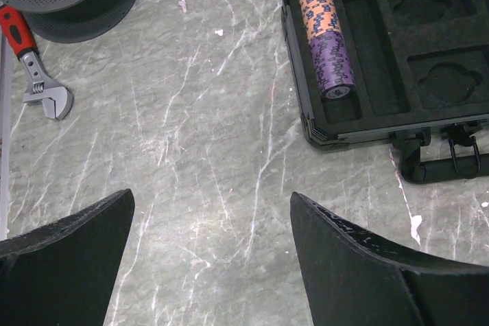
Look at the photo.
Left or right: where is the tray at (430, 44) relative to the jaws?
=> right
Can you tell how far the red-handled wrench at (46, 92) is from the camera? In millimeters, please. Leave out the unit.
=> 418
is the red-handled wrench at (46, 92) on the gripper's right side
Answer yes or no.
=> No.
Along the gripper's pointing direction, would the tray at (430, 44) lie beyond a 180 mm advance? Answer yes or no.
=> Yes.
